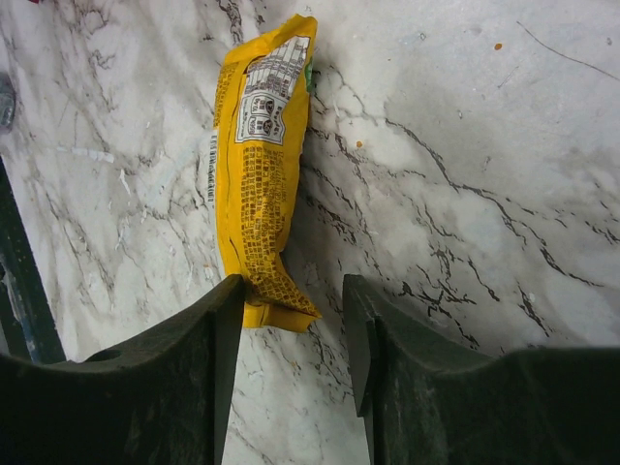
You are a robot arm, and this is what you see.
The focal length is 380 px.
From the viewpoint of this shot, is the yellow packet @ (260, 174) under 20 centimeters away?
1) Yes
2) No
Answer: 1
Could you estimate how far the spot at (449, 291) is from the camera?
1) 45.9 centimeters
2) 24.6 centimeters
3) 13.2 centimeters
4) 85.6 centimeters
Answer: 3
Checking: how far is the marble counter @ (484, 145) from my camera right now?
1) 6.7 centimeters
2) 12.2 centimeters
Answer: 2
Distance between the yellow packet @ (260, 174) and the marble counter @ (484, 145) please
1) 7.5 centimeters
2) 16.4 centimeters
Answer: 1
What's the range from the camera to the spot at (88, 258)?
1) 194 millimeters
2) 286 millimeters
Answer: 2
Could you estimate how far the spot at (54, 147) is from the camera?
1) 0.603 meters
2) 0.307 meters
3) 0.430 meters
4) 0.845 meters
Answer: 2
